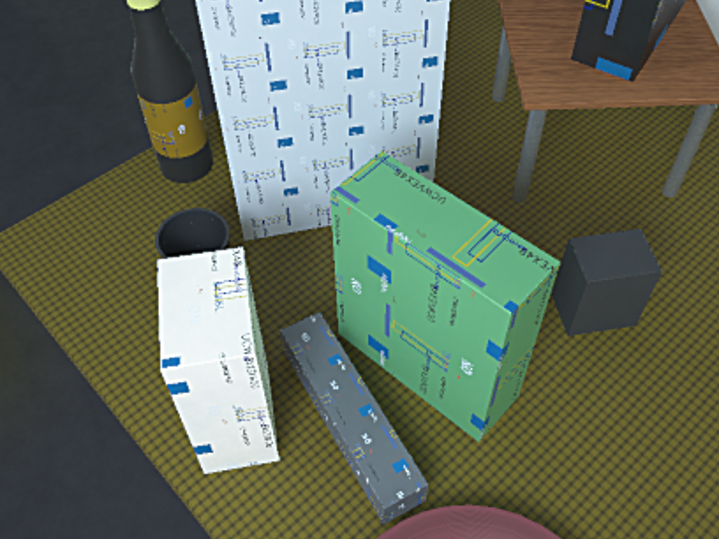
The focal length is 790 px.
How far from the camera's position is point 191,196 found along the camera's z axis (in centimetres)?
86.4

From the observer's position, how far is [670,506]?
65.4cm

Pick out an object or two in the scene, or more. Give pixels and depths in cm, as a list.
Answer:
- box (605,280): 68.4 cm

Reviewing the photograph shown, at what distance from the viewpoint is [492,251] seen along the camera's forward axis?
0.559 metres

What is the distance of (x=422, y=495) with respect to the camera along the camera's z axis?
64.4 cm

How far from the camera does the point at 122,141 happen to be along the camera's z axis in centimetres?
201.7

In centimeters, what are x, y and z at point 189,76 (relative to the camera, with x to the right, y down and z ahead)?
(-16.8, -19.1, 78.1)

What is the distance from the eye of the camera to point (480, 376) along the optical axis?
2.009 feet

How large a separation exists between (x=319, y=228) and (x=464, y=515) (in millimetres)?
337

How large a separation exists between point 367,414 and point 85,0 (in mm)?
2122

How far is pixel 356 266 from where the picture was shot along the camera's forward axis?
25.28 inches

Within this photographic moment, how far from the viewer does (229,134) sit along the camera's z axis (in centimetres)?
70.6

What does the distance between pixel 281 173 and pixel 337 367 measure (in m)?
0.197

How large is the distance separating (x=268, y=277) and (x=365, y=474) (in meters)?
0.244

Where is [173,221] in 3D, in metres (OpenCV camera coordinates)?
(-0.175, -0.046, 0.749)
